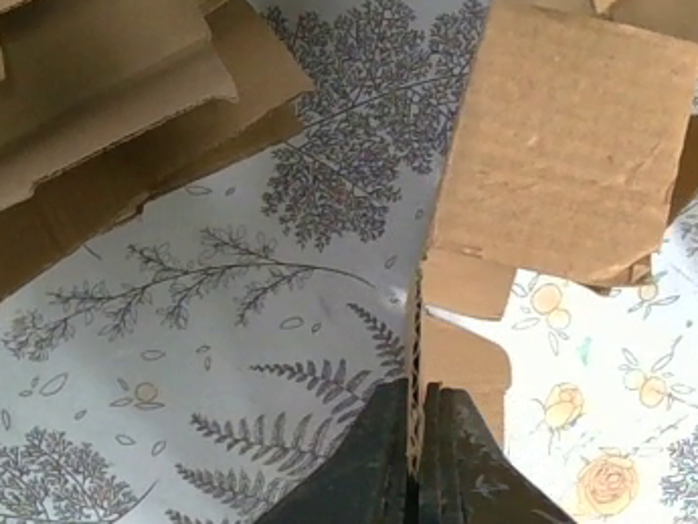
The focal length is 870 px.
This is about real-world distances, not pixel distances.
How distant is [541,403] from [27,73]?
0.22 m

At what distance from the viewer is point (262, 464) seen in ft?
1.09

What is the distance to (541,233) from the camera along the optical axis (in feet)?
0.46

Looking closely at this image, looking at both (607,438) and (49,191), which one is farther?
(607,438)

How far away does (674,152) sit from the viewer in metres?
0.14

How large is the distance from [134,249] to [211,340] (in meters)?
0.04

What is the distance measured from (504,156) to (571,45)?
0.071 ft

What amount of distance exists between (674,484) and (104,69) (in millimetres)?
271

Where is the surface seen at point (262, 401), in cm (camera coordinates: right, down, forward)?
(-3.2, 5.3, 33.2)

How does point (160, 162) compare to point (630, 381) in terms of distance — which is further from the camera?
point (630, 381)

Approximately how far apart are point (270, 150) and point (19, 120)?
8.4 centimetres

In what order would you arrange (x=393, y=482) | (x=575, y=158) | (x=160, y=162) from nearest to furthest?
(x=393, y=482) < (x=575, y=158) < (x=160, y=162)

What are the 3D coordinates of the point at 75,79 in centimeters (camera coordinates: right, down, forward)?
(-8.5, -5.7, 28.8)

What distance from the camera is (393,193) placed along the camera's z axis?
33.1 centimetres

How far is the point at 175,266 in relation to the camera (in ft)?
1.07

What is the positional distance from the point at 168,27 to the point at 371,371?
5.60 inches

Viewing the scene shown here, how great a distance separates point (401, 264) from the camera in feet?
1.09

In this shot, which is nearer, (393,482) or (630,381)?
(393,482)

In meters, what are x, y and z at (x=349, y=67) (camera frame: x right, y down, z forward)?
(0.001, -0.071, 0.326)

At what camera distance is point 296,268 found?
0.33 meters

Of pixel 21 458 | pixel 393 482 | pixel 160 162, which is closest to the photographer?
pixel 393 482

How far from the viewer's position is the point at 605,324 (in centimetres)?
34.2

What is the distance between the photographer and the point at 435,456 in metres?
0.10
